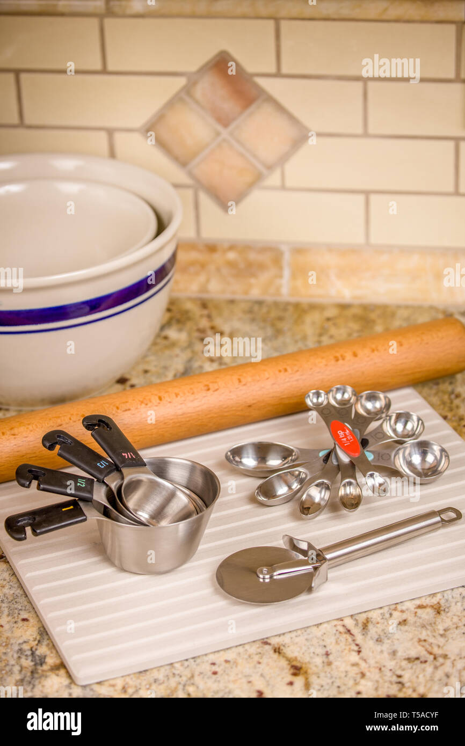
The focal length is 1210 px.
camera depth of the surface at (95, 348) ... 102.3 centimeters.
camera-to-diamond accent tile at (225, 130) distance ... 117.2 centimeters.
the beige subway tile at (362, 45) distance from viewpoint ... 110.4 centimeters.
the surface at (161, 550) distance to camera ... 87.6 centimeters.
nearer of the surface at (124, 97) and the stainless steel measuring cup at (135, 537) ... The stainless steel measuring cup at (135, 537).
